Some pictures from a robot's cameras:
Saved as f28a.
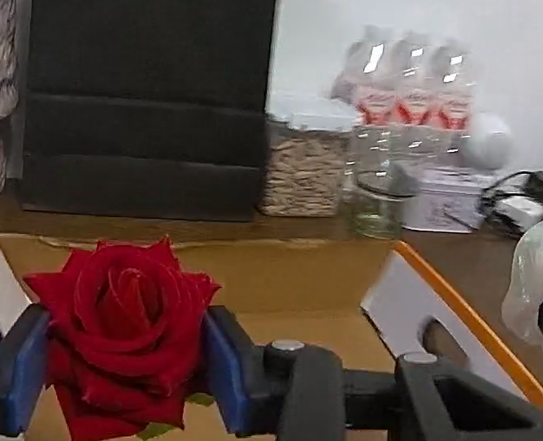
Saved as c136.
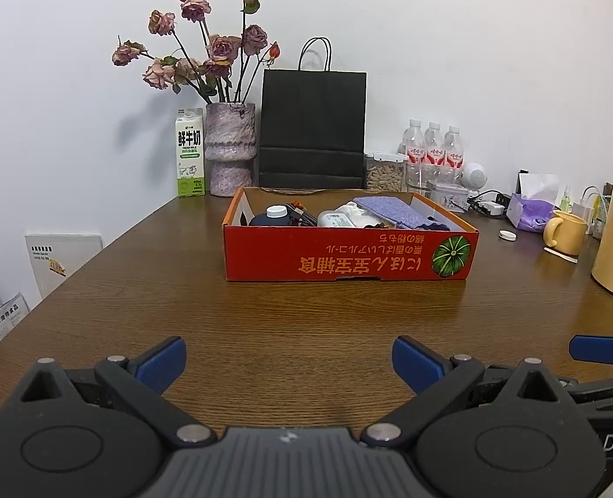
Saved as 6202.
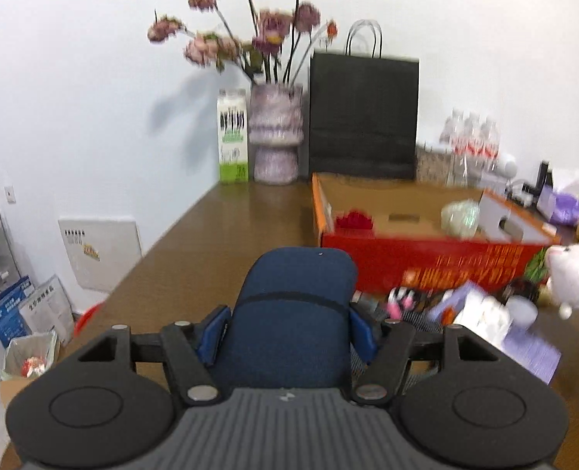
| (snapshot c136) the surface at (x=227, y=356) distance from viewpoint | 11 inches |
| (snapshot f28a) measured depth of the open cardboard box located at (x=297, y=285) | 19 inches |
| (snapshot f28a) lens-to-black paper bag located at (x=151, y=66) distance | 24 inches |
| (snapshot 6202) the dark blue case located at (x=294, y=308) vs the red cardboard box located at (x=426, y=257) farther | The red cardboard box |
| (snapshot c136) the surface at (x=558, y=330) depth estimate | 12 inches |
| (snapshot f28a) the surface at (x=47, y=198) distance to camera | 24 inches |
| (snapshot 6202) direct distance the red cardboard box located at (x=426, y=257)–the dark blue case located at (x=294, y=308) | 7 inches |
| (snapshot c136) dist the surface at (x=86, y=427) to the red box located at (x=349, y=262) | 14 inches |
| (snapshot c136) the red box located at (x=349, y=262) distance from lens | 15 inches |
